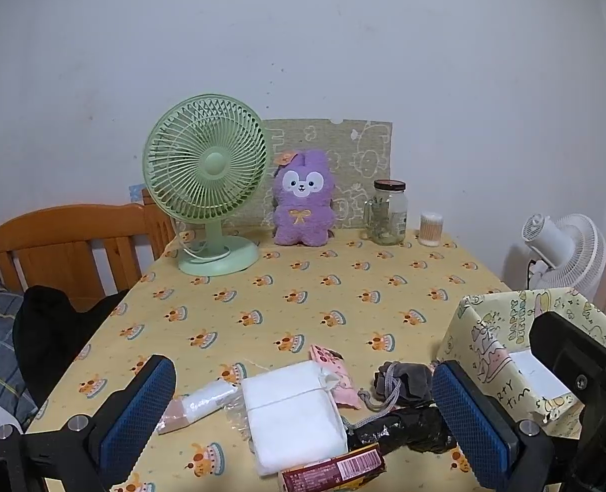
Prompt: Which one's nearer, the spot at pixel (68, 160) or the white folded pack at (293, 414)?
Response: the white folded pack at (293, 414)

Prompt: Which one's nearer, the grey drawstring bag at (405, 380) or the black plastic bag at (403, 435)?
Response: the black plastic bag

Prompt: Which one's nearer, the yellow paper-wrapped box at (525, 360) or the cotton swab tub at (431, 229)?
Response: the yellow paper-wrapped box

Prompt: Which one's nearer, the red snack box at (333, 470) or the wooden bed headboard at (63, 245)?
Response: the red snack box

Prompt: Which one's nearer, the purple plush at (303, 199) or the spot at pixel (195, 159)?
Response: the spot at pixel (195, 159)

Prompt: Which one's nearer, the small white packet at (204, 402) or the green desk fan at (208, 180)?
Response: the small white packet

Prompt: Compare the depth of the spot at pixel (92, 253) and the spot at pixel (388, 472). Which is farther?
Response: the spot at pixel (92, 253)

